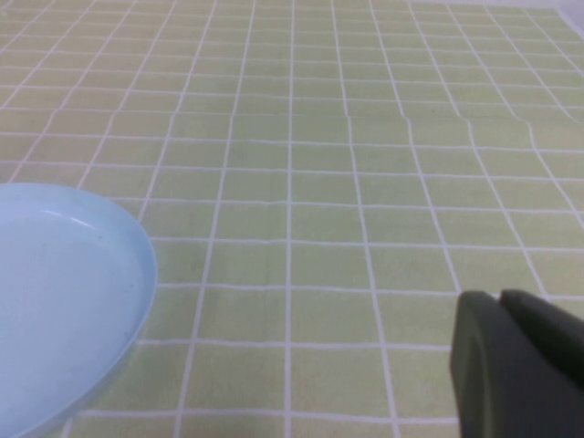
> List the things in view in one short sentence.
A light blue plate and a dark gripper part are seen over a greenish surface with a pale grid.
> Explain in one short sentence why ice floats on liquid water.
Ice floats because it is less dense than liquid water.
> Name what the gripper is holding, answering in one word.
Nothing
> Tell me the distance from the viewpoint to the surface at (537, 295). In inches, please. Leave out the unit.
14
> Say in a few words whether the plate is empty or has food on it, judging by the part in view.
Empty in the visible part
> Tell me how far into the scene the surface at (191, 350) sits, measured from the camera. In inches, please. Leave out the unit.
12
> i need the depth for the surface at (38, 163)
In inches, please. Leave out the unit.
18
> please estimate depth for the blue plate near (64, 292)
In inches, please. Leave out the unit.
13
